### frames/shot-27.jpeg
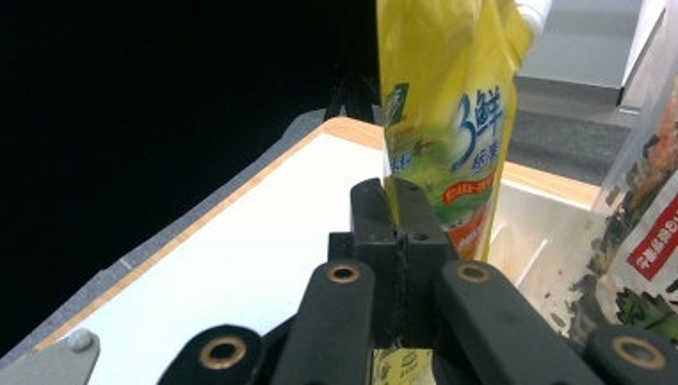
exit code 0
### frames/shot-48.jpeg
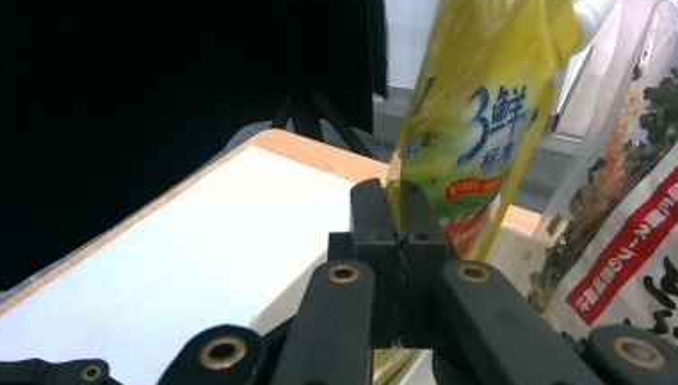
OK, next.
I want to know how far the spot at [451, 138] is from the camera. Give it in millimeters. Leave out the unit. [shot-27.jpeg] 101
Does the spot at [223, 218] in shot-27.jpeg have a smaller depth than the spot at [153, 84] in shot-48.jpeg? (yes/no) Yes
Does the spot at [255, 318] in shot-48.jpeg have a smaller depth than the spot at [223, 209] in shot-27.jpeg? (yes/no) Yes
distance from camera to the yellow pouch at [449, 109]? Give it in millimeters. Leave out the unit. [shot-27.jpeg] 96
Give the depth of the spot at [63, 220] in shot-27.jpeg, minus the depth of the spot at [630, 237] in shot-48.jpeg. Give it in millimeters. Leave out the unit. 874
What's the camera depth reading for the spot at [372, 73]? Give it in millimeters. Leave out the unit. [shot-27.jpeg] 1444
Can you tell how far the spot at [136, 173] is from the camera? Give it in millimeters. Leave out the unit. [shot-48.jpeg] 1152
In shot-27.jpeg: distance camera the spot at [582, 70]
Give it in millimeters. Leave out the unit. 1420
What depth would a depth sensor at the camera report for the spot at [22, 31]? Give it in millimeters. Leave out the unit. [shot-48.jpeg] 822
